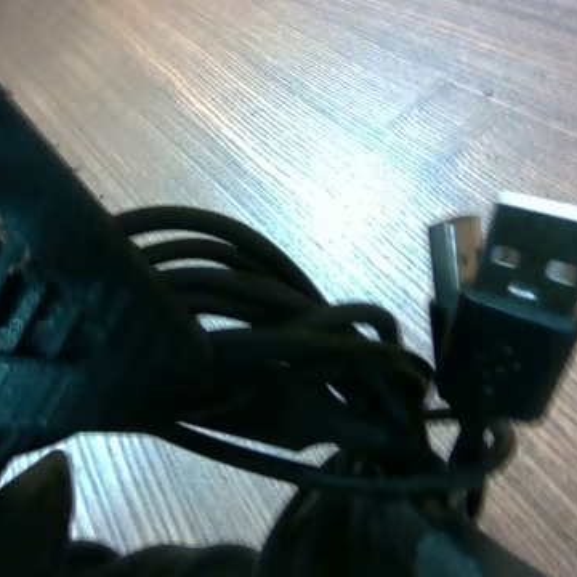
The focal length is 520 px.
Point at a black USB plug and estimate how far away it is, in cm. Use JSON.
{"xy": [508, 319], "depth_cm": 8.0}
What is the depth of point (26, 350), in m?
0.06
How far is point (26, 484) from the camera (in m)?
0.08
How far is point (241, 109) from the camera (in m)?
0.32
